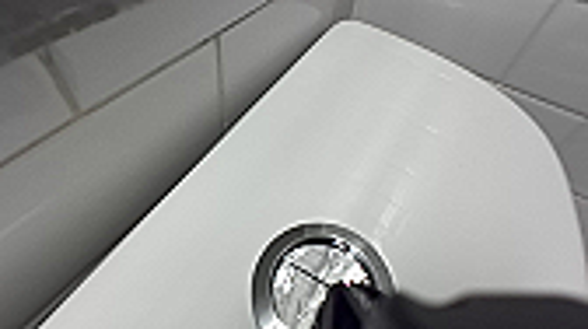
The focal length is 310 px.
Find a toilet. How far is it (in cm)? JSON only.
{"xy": [383, 159], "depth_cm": 19.1}
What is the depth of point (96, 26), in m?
0.11
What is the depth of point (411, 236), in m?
0.16
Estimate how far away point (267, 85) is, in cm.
25.0
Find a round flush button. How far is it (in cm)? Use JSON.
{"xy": [320, 257], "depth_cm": 14.8}
